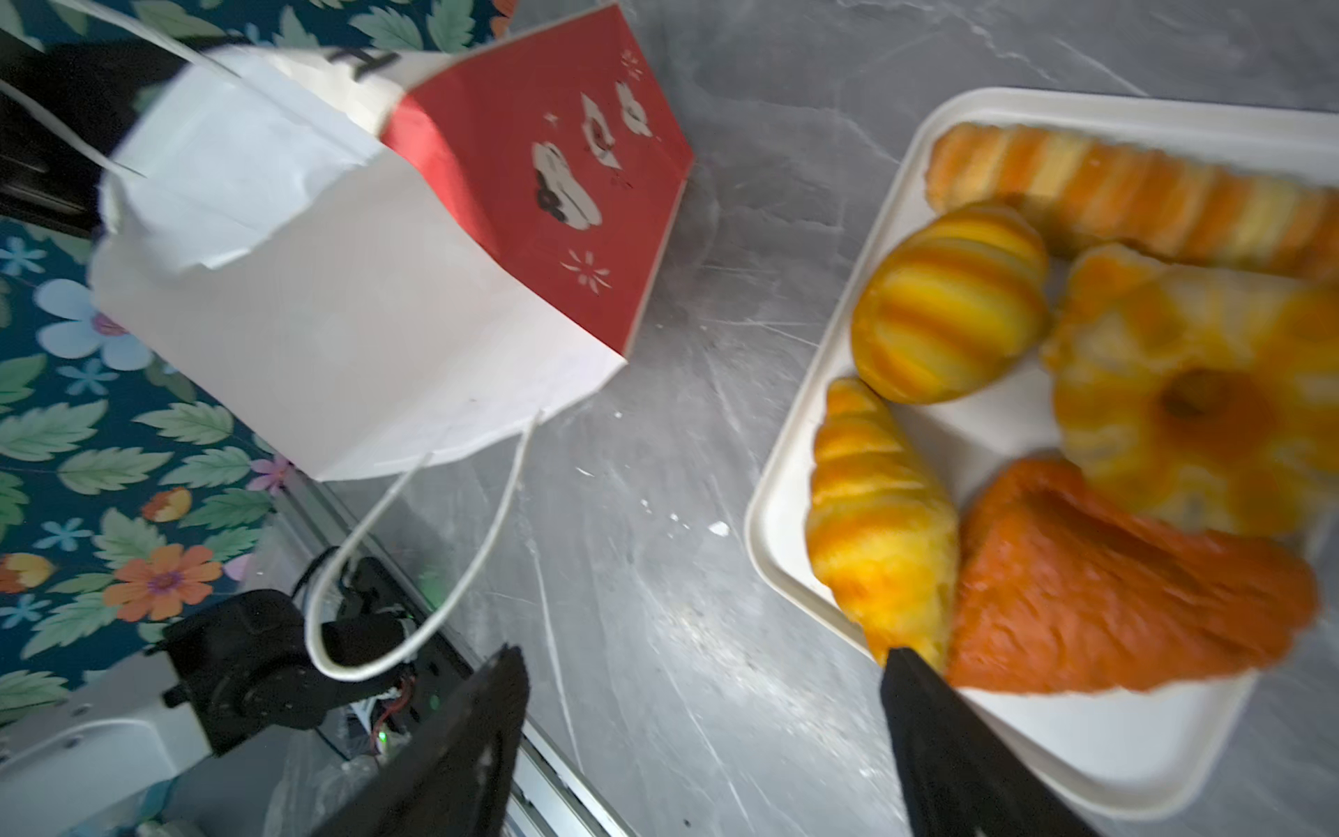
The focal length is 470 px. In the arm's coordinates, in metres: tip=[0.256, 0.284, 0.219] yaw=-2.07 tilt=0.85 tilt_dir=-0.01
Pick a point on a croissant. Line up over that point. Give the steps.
Croissant: at (881, 527)
Going straight down, the gripper lands at: (845, 596)
Gap right in the image ≈ 0.020 m
Gap up in the image ≈ 0.029 m
Image right, in the arm's axes = (cos(yaw), sin(yaw)) = (cos(-2.07), sin(-2.07)) = (-0.479, -0.878)
Image up, in the arm's axes = (-sin(yaw), cos(yaw)) = (0.878, -0.479)
Move = gap right × image right + gap up × image up = 0.020 × (-0.479, -0.878) + 0.029 × (0.878, -0.479) = (0.016, -0.031) m
Target = tip + move = (0.256, 0.284) + (0.016, -0.031) = (0.272, 0.253) m
Distance to move = √(0.016² + (-0.031)²) = 0.035 m
Lined up already (within 0.02 m)? 0.035 ≥ 0.02, so no
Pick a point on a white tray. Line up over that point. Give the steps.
White tray: at (1127, 751)
Going straight down, the gripper lands at: (845, 596)
Gap right in the image ≈ 0.106 m
Gap up in the image ≈ -0.063 m
Image right, in the arm's axes = (cos(yaw), sin(yaw)) = (cos(-2.07), sin(-2.07)) = (-0.479, -0.878)
Image up, in the arm's axes = (-sin(yaw), cos(yaw)) = (0.878, -0.479)
Move = gap right × image right + gap up × image up = 0.106 × (-0.479, -0.878) + (-0.063) × (0.878, -0.479) = (-0.106, -0.063) m
Target = tip + move = (0.256, 0.284) + (-0.106, -0.063) = (0.150, 0.221) m
Distance to move = √((-0.106)² + (-0.063)²) = 0.123 m
Lined up already (within 0.02 m)? 0.123 ≥ 0.02, so no
